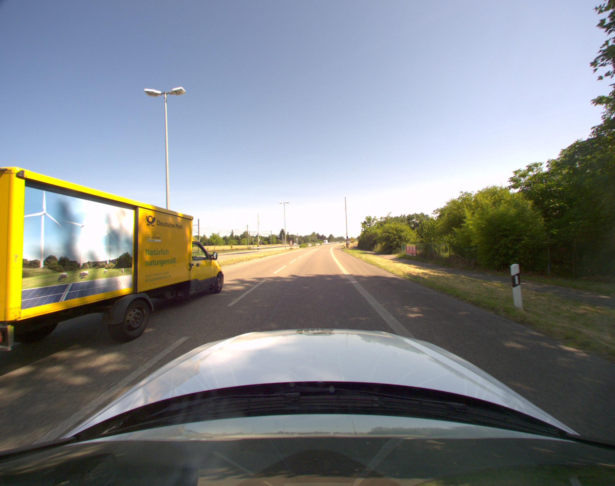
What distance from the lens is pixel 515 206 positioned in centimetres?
1350

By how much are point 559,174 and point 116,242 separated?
23.0 meters

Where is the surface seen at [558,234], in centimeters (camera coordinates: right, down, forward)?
(1333, -37, 1241)

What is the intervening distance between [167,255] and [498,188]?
22.4m

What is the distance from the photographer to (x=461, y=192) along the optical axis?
2271 centimetres

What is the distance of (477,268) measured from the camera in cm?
1457

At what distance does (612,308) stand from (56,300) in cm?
1082

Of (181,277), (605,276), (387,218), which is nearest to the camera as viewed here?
(181,277)

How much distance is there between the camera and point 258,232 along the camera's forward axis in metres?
64.7

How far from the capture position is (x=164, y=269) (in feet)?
14.5

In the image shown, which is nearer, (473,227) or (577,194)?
(473,227)

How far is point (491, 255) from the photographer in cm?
1376

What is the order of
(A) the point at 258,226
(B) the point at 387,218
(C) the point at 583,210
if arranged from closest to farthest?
(C) the point at 583,210
(B) the point at 387,218
(A) the point at 258,226

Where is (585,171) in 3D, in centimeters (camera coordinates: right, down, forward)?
(1469, -369, 1235)

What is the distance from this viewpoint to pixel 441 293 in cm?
658

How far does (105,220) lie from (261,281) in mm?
6217

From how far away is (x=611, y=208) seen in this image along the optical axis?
10.3 meters

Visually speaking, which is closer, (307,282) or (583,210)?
(307,282)

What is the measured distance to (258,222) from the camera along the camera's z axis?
64.6m

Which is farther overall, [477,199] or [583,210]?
[477,199]

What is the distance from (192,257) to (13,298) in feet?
11.4

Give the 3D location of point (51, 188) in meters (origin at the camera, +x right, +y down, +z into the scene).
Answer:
(-2.93, -0.59, 2.59)

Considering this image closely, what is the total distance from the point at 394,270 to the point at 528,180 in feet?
60.4
